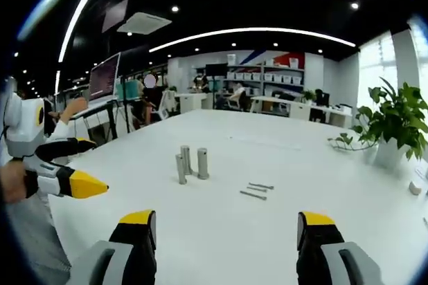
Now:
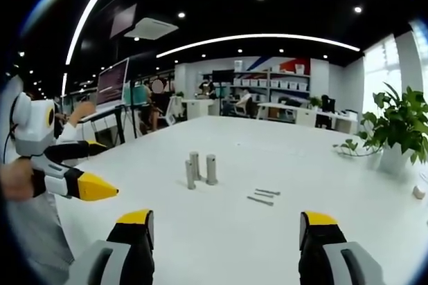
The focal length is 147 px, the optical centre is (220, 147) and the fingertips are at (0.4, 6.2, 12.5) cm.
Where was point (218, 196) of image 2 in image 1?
[210, 190]
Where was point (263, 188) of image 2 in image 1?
[257, 182]
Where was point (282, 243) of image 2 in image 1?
[277, 239]
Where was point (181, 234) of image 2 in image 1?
[173, 230]
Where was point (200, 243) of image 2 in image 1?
[192, 239]
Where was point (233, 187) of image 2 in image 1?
[226, 181]
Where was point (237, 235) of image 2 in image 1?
[230, 231]
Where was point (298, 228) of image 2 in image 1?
[295, 228]
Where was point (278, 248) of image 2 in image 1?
[272, 244]
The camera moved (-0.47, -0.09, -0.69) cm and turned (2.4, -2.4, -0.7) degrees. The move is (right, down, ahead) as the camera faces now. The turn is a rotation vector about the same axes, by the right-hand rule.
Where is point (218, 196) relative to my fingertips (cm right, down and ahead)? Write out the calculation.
In image 1: (210, 190)
Lens distortion: small
Without the rotation = (210, 190) rotated by (-2.4, 2.4, 0.7) degrees = (216, 197)
Disparity in x = 216 − 218 = -2 px, too small to triangulate
Estimated depth ≈ 27.6 cm
Right of the camera ≈ -0.3 cm
Down from the camera ≈ 9.5 cm
From the fingertips = (right, down, depth) − fingertips = (-0.3, 9.5, 27.6) − (0.4, 6.2, 12.5) = (-0.7, 3.3, 15.1) cm
Is that point where the fingertips would close? no
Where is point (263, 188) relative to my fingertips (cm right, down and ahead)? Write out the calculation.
In image 1: (257, 182)
Lens distortion: small
Without the rotation = (257, 182) rotated by (-2.4, 2.4, 0.7) degrees = (264, 190)
Disparity in y = 190 − 188 = 2 px, too small to triangulate
Estimated depth ≈ 29.4 cm
Right of the camera ≈ 9.3 cm
Down from the camera ≈ 8.8 cm
From the fingertips = (right, down, depth) − fingertips = (9.3, 8.8, 29.4) − (0.4, 6.2, 12.5) = (8.9, 2.6, 16.9) cm
Is that point where the fingertips would close? no
